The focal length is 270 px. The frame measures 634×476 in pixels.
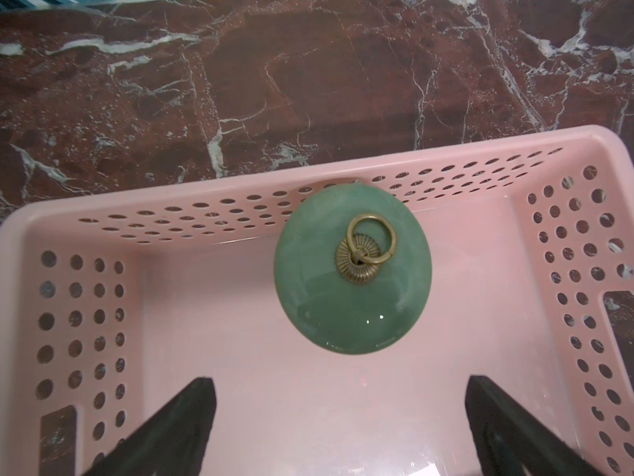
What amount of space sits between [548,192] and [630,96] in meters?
0.183

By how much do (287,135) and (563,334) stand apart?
26.8 cm

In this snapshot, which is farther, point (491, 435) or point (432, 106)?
point (432, 106)

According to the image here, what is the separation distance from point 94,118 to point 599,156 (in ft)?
1.246

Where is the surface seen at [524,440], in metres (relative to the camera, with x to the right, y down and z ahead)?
(0.052, 0.048, 0.063)

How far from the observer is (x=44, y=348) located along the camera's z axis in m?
0.144

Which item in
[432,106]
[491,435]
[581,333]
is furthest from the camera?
[432,106]

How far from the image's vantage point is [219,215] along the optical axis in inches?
6.82

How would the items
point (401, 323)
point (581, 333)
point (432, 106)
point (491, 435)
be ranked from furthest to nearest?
point (432, 106), point (581, 333), point (401, 323), point (491, 435)

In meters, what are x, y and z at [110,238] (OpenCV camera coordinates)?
(-0.129, 0.000, 0.181)

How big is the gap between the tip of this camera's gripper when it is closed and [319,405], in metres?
0.119

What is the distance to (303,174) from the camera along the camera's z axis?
144 millimetres

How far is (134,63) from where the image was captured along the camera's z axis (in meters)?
0.257

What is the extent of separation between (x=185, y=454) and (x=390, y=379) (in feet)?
0.503

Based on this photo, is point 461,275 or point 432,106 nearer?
point 461,275

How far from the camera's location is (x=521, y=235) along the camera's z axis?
21.3 cm

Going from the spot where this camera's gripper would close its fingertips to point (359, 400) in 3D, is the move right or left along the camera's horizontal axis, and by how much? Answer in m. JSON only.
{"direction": "right", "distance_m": 0.024}

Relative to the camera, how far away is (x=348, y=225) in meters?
0.120

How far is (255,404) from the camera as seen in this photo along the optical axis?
19.7cm

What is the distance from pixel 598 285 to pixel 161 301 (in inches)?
11.99

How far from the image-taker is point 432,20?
26.2 centimetres

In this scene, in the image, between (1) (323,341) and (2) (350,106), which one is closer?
(1) (323,341)

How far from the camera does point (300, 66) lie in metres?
0.254

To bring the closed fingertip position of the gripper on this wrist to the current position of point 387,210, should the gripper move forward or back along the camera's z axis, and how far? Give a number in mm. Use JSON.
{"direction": "forward", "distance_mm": 34}

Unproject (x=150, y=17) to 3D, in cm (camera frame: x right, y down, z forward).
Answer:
(-15.6, -19.6, 26.7)

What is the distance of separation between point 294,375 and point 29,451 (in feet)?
0.429

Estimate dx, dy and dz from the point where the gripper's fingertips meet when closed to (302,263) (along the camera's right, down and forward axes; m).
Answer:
(-0.015, -0.039, 0.031)
